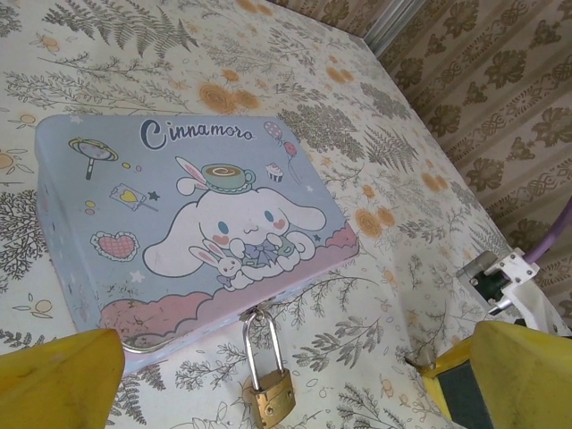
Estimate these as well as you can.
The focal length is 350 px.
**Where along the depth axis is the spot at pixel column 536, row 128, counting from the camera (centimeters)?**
60.9

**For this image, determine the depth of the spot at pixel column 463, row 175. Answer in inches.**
27.9

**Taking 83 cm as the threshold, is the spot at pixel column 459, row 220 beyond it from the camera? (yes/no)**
no

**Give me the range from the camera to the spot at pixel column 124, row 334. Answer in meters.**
0.139

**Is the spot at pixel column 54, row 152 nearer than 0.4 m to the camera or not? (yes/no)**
yes

